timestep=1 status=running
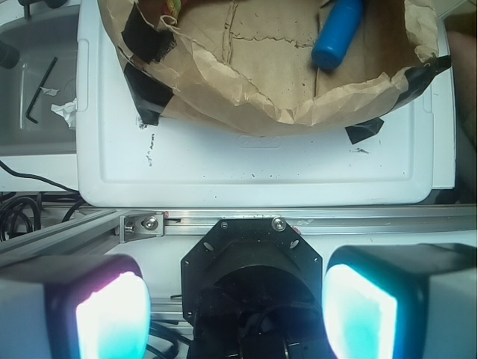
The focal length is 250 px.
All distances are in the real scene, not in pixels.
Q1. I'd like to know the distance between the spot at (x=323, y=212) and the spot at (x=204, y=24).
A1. 248 mm.

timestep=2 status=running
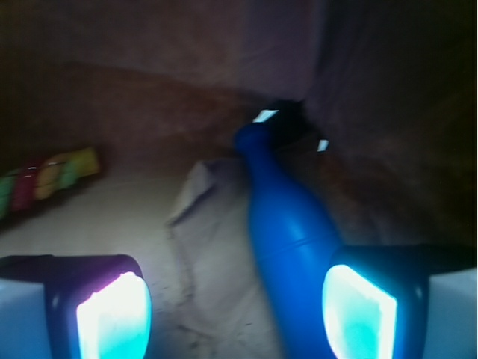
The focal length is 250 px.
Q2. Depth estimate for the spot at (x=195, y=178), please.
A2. 105 mm.

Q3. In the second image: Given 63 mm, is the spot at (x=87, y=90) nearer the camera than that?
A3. No.

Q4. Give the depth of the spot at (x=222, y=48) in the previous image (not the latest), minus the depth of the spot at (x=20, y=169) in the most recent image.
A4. 165 mm.

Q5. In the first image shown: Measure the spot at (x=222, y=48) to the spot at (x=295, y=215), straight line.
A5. 201 mm.

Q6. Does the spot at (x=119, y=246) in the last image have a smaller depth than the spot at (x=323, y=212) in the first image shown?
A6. Yes.

